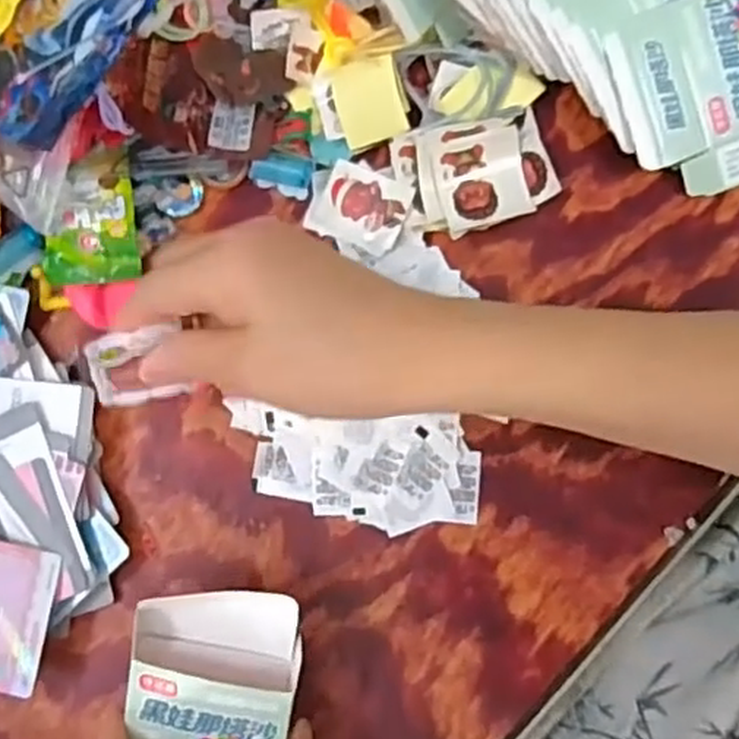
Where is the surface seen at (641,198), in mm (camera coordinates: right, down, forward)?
(120, -77, 386)

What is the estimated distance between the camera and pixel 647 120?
37.1 cm

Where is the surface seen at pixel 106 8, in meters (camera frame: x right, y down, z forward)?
(-0.109, -0.150, 0.328)

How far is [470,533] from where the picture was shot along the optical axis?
14.71 inches

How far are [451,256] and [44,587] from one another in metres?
0.24

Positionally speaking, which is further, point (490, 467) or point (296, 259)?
point (490, 467)

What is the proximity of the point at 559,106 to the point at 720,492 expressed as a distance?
184 millimetres

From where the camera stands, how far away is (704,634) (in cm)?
39.0

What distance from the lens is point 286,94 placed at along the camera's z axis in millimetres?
386

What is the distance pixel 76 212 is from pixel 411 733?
27.6 cm

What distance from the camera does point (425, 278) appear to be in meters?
0.38

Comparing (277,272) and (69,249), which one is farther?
(69,249)

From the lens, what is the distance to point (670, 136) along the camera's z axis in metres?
0.37

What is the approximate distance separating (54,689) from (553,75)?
14.11 inches

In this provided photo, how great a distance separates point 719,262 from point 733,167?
42 millimetres

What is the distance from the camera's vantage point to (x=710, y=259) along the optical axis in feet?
1.26

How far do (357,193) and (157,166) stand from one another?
0.10 m

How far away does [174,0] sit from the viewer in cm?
36.4

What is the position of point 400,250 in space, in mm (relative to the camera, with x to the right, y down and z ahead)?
(13, -55, 384)

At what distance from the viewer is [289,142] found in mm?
383
